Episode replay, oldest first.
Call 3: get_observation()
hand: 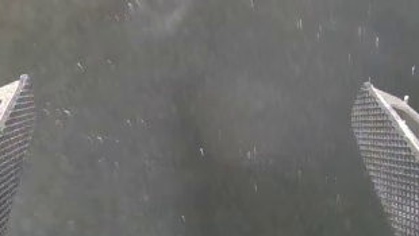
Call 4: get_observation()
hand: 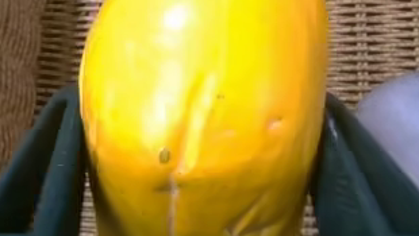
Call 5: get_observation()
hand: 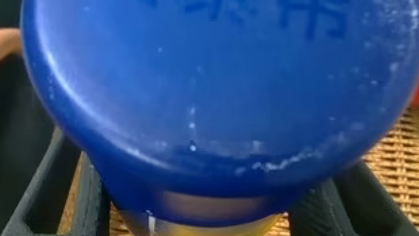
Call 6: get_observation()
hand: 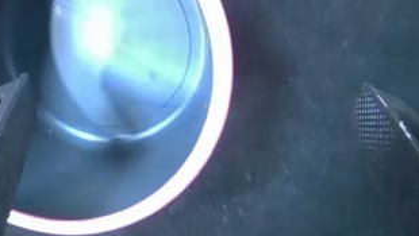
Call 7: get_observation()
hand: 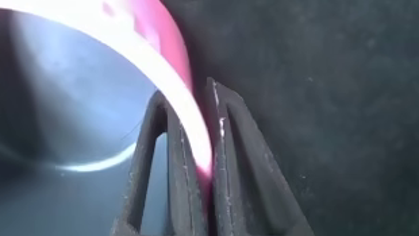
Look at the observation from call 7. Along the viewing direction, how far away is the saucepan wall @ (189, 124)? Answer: 8.0 centimetres.
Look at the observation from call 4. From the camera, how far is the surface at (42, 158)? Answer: 10.3 centimetres.
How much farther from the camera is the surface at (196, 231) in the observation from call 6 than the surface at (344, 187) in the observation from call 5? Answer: 8.0 centimetres.
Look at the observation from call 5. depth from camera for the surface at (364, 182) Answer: 8.9 centimetres.
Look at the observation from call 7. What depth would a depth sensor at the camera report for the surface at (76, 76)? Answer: 12.0 centimetres.
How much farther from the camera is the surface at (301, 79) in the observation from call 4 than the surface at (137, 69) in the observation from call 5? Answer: 4.7 centimetres.
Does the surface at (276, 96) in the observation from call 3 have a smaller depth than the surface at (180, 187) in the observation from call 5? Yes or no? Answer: No.
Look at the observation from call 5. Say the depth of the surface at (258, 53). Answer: 5.6 centimetres.
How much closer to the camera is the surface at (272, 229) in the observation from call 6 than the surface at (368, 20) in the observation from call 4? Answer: 6.9 centimetres.
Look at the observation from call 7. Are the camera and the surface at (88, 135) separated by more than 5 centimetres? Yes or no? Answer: Yes.
